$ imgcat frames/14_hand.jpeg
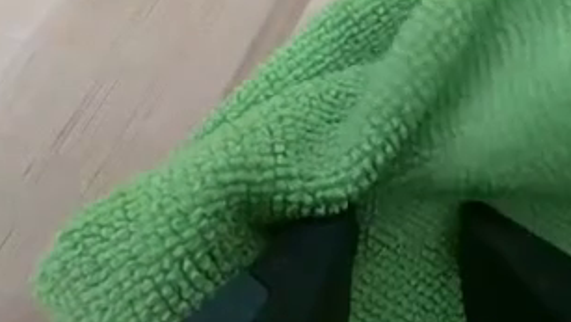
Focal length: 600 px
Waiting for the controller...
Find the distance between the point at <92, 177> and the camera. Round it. Roughly 4 inches.
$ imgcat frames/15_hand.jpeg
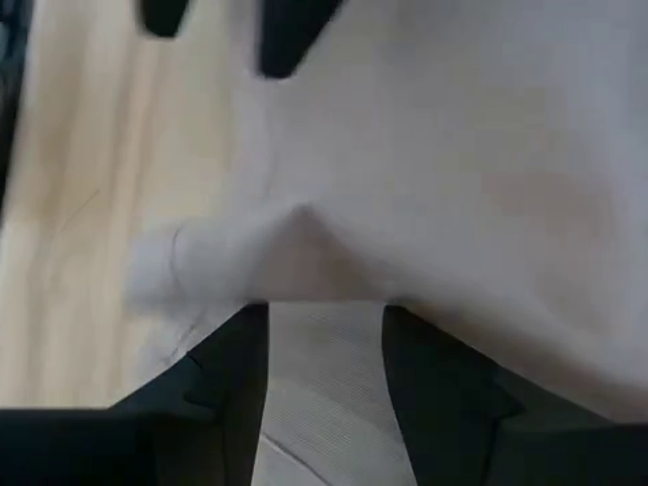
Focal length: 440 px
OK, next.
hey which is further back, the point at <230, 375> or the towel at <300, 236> The towel at <300, 236>.
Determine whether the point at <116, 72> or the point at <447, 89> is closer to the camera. The point at <447, 89>.
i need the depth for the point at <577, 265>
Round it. Roughly 4 inches.
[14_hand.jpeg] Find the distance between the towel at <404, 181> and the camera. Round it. Roughly 4 inches.
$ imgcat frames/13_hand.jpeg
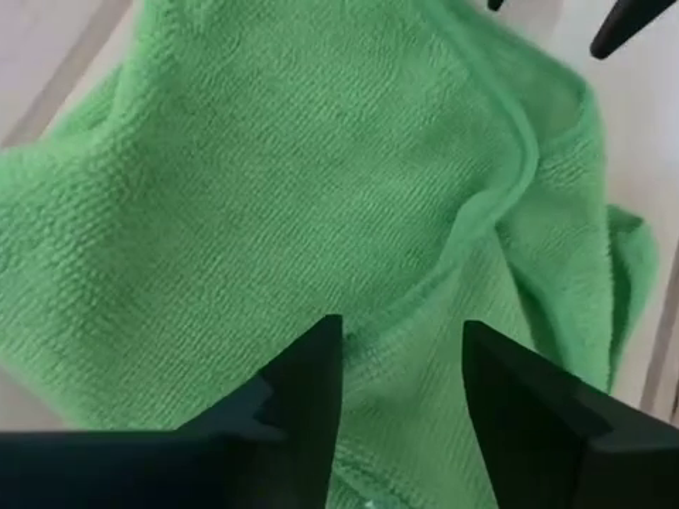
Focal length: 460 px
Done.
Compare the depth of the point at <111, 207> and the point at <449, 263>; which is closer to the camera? The point at <111, 207>.
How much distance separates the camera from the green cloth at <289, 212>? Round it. Roughly 5 inches.
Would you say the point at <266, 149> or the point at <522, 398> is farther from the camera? The point at <266, 149>.
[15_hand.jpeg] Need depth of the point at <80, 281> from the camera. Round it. Roughly 6 inches.
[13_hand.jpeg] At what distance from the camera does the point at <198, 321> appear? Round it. Roughly 5 inches.
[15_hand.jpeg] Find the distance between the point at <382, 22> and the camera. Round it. Roughly 5 inches.
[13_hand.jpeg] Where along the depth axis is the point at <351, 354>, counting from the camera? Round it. Roughly 4 inches.
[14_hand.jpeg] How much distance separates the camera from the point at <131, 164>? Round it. Roughly 4 inches.
